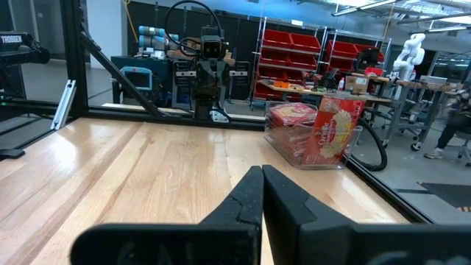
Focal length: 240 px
Input: What's the real length of the red packet near (341, 110), longest dimension? Use inches. A rough figure will do.
Output: 6
Input: How far is the red packet near (341, 110) from me, looking through this camera? Use inches. A rough figure will do.
Output: 20
